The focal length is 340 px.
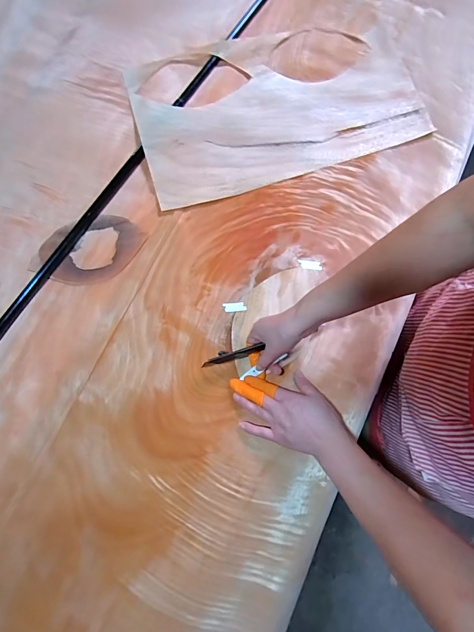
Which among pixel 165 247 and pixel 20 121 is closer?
pixel 165 247

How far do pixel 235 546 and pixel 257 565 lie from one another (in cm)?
4.1

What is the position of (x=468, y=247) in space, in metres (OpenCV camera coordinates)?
(0.213, -0.063, 0.308)

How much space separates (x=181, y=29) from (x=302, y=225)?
47.5 centimetres

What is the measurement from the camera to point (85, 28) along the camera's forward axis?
2.093 ft

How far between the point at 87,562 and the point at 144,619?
0.337 ft

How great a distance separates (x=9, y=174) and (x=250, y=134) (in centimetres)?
42.3

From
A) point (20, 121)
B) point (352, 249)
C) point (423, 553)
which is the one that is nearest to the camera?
point (423, 553)

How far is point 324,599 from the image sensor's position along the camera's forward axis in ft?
3.471

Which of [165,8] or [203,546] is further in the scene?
[165,8]

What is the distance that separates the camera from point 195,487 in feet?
1.546

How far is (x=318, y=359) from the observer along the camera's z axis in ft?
1.704

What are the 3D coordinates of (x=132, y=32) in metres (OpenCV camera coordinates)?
(-0.202, -0.549, 0.648)

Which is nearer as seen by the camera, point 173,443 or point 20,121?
point 173,443

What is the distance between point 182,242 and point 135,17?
19.05 inches

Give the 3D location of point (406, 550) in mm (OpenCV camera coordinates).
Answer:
(158, 219, 313)

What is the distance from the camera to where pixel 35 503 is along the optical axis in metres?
0.457

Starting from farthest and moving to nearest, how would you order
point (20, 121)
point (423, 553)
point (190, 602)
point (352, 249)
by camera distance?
point (20, 121) → point (352, 249) → point (190, 602) → point (423, 553)

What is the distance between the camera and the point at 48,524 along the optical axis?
1.486 ft

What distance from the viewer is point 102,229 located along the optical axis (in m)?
0.556

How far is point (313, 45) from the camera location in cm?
63.9

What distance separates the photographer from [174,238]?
55.4 cm

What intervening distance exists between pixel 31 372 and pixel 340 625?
3.953ft
